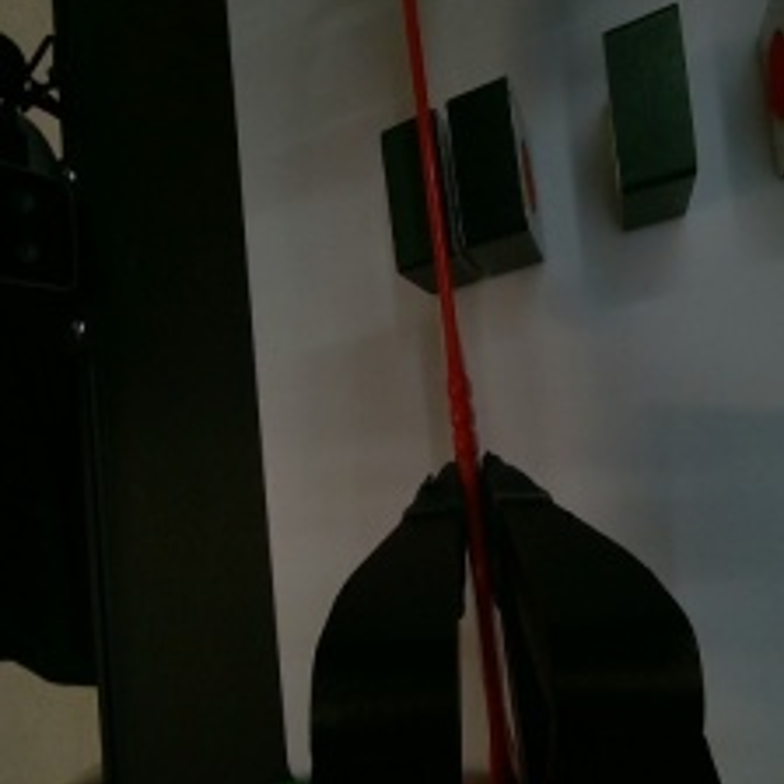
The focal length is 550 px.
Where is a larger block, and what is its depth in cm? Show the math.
Position in the image: (645, 57)
Opposite edges: (615, 120), (691, 113)
Size in pixels = √((691 - 615)² + (120 - 113)²) = 76 px
True size ≈ 2.0 cm
Depth = focal length · true size / size in pixels = 550 · 2.0 / 76 = 14.5 cm
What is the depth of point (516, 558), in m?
0.093
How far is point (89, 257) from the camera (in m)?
0.287
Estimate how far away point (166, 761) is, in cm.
26.6
